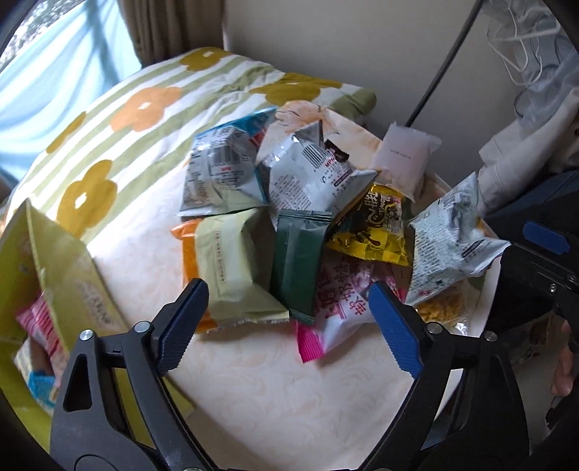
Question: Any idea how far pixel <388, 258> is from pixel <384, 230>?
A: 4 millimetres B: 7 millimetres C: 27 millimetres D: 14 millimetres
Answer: C

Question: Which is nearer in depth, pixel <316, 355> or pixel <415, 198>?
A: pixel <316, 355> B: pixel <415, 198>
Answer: A

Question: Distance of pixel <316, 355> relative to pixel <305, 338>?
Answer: 19 millimetres

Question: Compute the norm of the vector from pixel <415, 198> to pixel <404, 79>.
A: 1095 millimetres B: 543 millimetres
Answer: B

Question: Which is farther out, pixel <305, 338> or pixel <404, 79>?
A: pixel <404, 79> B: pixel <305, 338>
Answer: A

